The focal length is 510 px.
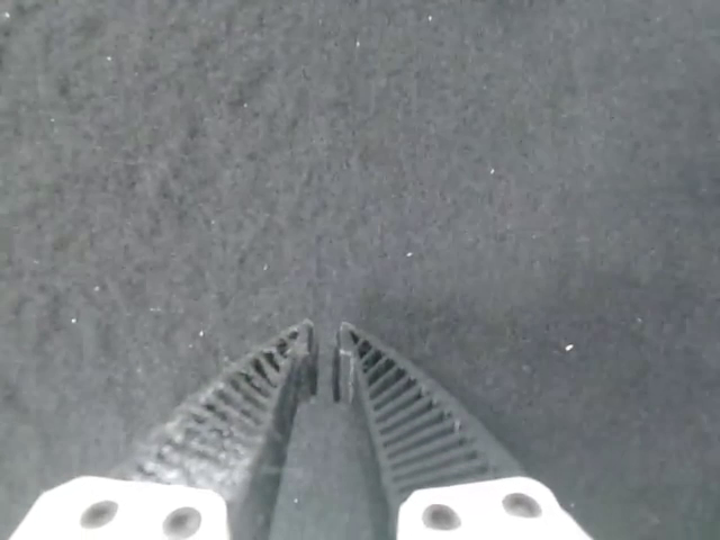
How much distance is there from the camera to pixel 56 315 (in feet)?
0.489

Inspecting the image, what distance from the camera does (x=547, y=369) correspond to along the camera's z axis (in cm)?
13.2

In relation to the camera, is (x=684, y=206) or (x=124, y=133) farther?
(x=124, y=133)

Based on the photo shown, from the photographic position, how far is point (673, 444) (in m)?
0.127

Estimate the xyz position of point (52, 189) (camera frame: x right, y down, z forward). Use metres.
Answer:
(-0.090, -0.022, 0.153)

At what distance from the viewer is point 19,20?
15.7cm

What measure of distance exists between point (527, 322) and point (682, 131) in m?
0.063

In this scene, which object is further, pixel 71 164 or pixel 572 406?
pixel 71 164

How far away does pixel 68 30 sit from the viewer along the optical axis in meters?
0.157

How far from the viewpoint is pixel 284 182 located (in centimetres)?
14.4

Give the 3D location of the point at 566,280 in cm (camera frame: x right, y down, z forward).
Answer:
(5.5, 0.5, 13.2)

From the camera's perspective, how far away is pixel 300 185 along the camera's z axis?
0.143m

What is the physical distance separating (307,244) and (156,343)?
51 millimetres

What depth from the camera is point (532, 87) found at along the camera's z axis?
0.450ft

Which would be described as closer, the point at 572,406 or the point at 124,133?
the point at 572,406

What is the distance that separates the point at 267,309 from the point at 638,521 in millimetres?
110

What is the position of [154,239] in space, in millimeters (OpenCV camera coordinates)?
(-57, -7, 147)

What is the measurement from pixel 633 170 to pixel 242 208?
10.5cm

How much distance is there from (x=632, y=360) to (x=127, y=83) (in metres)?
0.160

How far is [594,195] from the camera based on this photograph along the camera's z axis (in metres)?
0.133

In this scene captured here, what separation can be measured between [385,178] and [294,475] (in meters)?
0.083
